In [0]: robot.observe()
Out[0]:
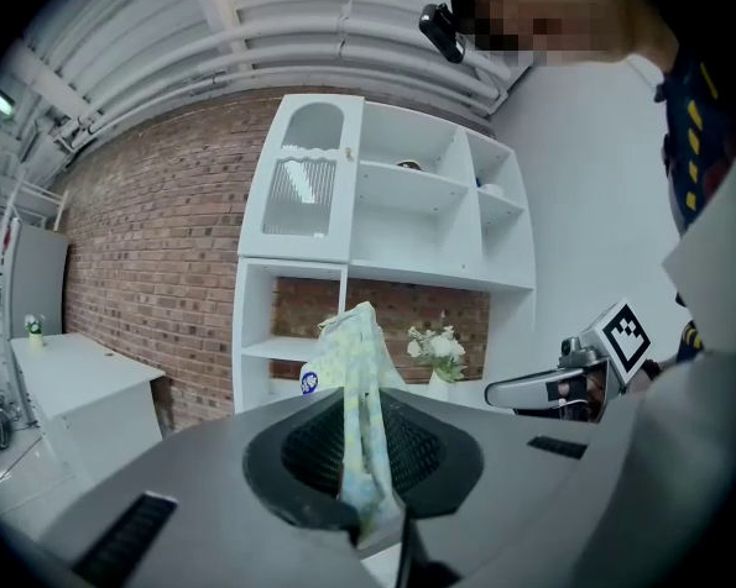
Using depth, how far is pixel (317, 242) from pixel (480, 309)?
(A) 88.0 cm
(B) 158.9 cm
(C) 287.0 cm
A
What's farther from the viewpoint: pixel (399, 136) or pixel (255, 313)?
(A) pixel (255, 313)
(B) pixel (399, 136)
B
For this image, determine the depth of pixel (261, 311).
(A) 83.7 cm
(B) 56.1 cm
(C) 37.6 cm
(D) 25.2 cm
B
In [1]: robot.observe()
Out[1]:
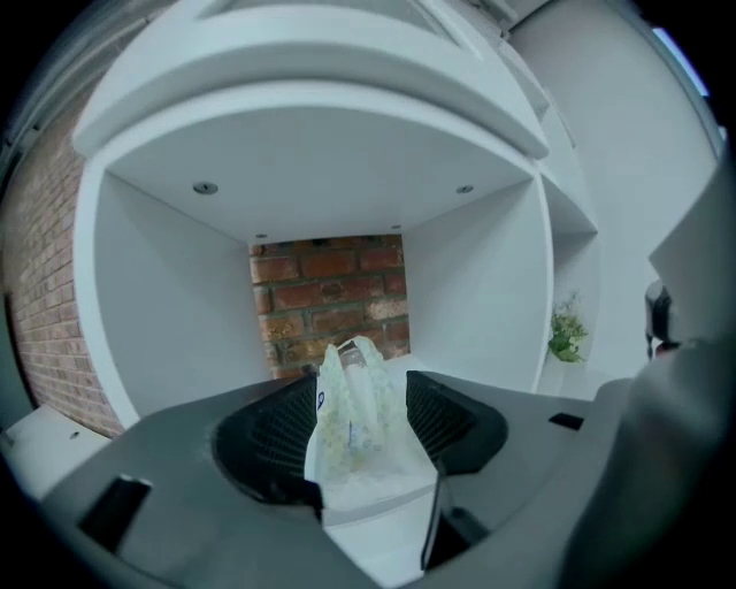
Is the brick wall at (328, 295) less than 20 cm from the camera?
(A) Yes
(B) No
B
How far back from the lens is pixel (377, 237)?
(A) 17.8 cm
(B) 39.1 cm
B
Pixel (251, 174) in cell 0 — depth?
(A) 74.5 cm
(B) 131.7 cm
A
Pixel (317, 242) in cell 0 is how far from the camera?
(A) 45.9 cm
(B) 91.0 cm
A
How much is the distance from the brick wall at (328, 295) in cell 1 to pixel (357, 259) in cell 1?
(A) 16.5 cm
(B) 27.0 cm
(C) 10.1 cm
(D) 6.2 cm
C
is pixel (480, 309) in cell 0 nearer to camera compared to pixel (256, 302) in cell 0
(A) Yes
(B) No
B
